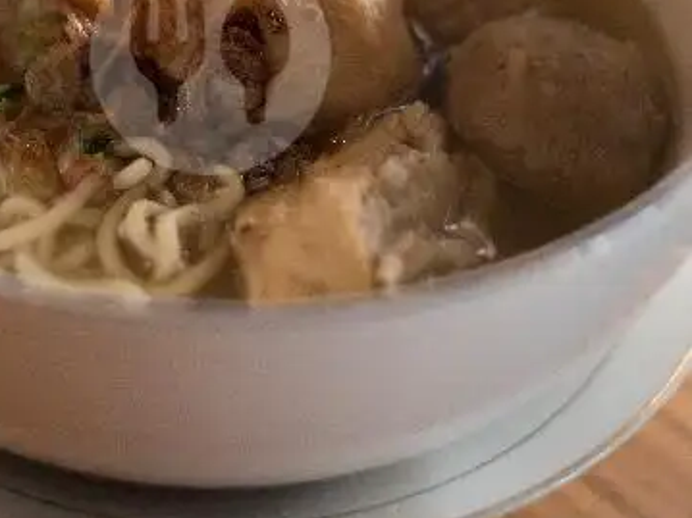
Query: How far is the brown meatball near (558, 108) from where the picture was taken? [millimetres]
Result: Looks like 389 millimetres.
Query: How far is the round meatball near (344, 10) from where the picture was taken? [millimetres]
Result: Looks like 392 millimetres.
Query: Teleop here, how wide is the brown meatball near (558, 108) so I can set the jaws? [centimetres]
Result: 3.9 centimetres or so.
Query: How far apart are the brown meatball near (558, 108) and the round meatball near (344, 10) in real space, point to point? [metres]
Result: Approximately 0.040 metres.
